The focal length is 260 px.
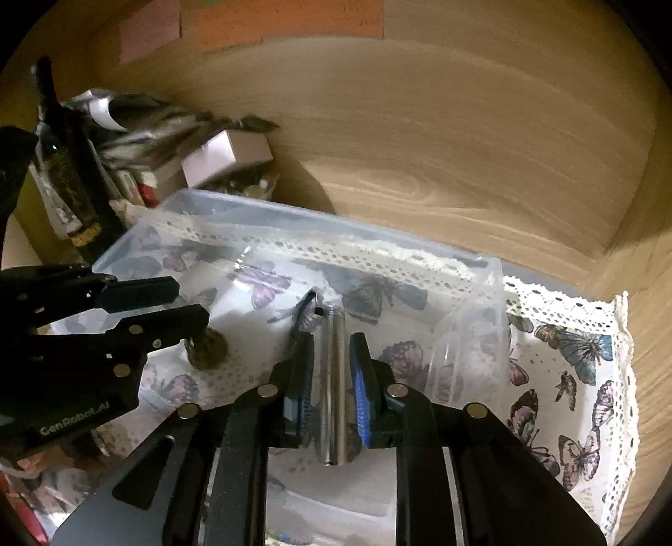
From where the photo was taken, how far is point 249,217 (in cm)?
20.1

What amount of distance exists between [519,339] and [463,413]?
16.7 cm

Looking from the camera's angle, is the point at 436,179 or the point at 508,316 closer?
the point at 508,316

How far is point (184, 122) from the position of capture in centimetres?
21.6

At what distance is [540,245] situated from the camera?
230 millimetres

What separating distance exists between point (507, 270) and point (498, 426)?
8.62 inches

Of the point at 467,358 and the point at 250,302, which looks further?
the point at 250,302

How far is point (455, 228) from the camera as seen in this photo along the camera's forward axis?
0.867ft

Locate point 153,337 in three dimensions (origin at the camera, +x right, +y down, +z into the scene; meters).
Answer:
(-0.084, 0.028, 0.102)

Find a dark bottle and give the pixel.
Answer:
[71,176]

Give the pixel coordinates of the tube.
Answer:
[336, 378]

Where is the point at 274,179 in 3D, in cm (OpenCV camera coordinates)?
(-5.9, -10.6, 25.7)

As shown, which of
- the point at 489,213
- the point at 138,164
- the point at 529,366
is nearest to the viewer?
the point at 529,366

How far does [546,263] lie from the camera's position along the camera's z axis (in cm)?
24.0

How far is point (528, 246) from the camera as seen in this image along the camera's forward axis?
23.8 cm

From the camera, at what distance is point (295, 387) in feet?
0.262

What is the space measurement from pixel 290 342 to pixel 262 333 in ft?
0.079

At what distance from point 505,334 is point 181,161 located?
31.3 centimetres

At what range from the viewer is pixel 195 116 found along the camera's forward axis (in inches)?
9.16
